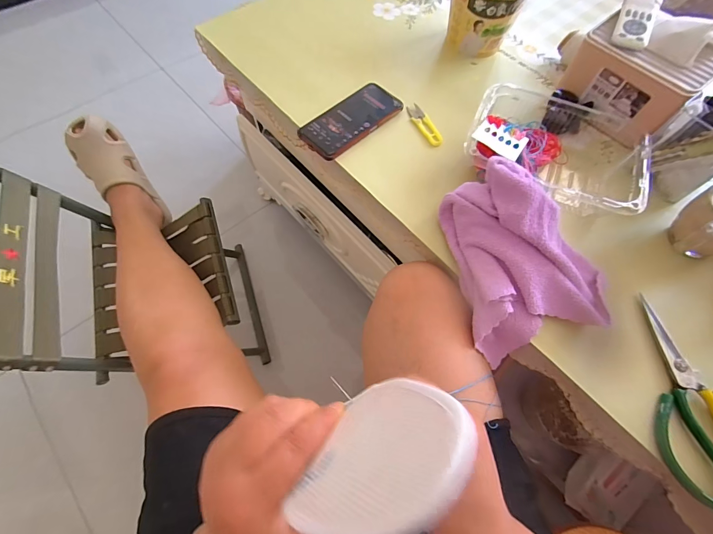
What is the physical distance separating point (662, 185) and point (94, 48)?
217.9cm

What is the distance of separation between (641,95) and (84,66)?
6.917 ft

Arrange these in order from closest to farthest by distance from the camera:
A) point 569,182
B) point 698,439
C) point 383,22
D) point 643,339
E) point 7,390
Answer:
point 698,439 → point 643,339 → point 569,182 → point 383,22 → point 7,390

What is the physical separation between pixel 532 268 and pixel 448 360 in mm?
141

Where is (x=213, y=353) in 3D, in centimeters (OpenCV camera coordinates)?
(-21.5, 13.0, 52.0)

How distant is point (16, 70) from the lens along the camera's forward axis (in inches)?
57.13

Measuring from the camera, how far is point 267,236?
1.291 m

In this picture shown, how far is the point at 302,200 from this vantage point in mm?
772

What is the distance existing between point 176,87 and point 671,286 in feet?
5.287

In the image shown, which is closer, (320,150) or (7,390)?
(320,150)

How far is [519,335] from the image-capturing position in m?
0.399

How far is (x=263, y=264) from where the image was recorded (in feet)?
4.282

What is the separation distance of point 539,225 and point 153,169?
1.279 meters

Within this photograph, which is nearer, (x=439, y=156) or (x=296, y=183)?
(x=439, y=156)

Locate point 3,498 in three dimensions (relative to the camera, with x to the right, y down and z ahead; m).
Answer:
(-1.127, 0.741, 1.104)

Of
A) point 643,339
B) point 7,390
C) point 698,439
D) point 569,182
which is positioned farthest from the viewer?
point 7,390

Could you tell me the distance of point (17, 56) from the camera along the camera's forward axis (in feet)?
4.815

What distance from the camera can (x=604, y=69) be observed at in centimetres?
49.6

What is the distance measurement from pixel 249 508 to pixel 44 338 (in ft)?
1.653

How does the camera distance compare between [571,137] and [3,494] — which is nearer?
[571,137]

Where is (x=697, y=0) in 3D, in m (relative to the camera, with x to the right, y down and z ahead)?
(0.897, -0.703, 0.909)

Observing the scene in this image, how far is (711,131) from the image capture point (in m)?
0.406

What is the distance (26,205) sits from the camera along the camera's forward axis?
57.0cm
